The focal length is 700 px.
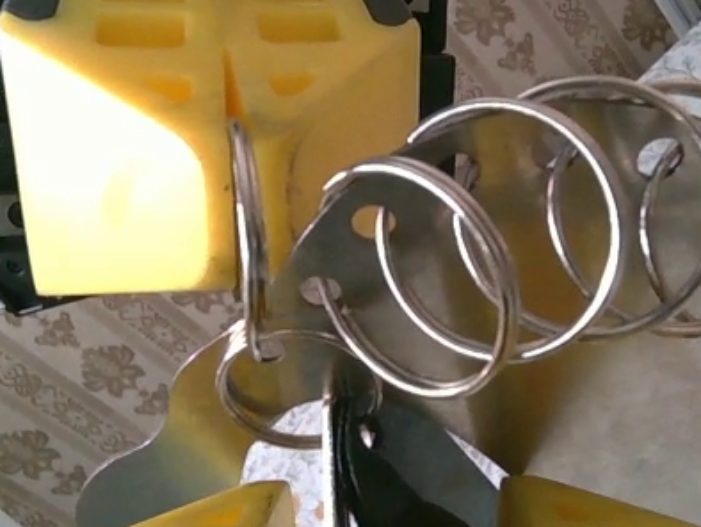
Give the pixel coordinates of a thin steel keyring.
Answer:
[249,237]

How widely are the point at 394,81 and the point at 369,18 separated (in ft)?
0.038

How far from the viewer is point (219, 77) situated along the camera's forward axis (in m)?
0.074

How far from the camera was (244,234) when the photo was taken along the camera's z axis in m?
0.066

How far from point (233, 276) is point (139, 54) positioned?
0.091ft

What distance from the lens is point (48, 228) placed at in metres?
0.082

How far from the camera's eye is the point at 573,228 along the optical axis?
89 mm

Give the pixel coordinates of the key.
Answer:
(427, 522)

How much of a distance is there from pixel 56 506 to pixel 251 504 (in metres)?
0.870

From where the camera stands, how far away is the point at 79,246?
0.079 metres

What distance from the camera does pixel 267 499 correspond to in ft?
0.273

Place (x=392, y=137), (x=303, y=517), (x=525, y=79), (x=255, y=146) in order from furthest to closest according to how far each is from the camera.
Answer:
(x=525, y=79), (x=303, y=517), (x=392, y=137), (x=255, y=146)

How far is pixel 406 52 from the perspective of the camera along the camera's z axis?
0.086m

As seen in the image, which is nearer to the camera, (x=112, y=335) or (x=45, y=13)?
(x=45, y=13)

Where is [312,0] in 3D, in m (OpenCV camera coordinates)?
(-0.005, -0.037, 0.096)

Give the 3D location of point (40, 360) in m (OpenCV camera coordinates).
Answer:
(-0.337, 0.105, 0.774)

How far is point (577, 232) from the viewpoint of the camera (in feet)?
0.293

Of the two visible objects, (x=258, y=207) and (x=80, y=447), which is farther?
(x=80, y=447)

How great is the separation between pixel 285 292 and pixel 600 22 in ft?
2.547

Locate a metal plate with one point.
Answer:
(650, 408)
